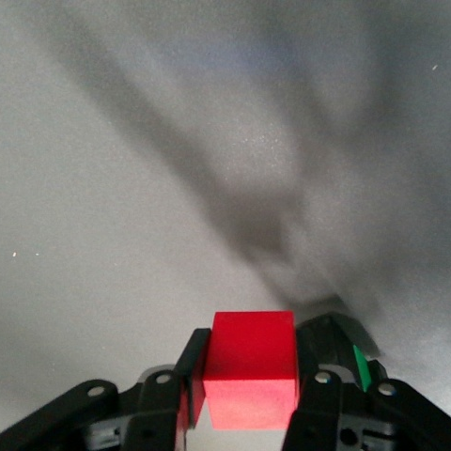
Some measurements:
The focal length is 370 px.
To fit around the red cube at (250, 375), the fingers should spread 1.3 inches.
